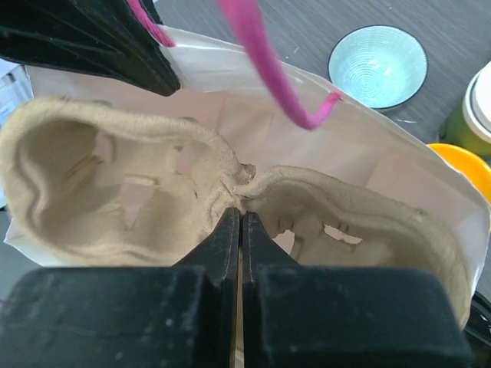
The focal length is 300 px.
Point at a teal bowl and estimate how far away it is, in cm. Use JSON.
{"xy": [377, 63], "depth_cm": 39.3}
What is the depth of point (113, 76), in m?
0.144
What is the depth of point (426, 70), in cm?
33.9
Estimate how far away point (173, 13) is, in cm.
50.4
